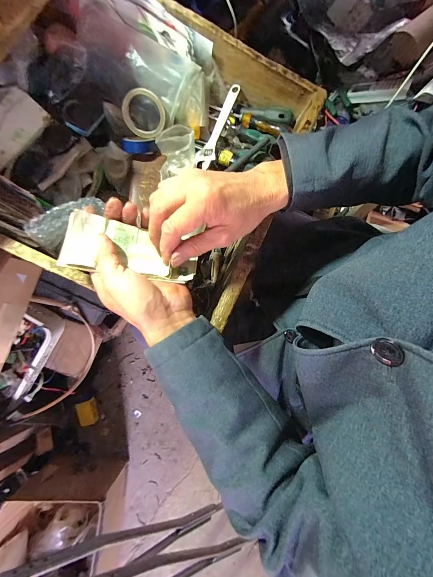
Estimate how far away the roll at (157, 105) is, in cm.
39.5
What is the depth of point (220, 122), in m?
0.429
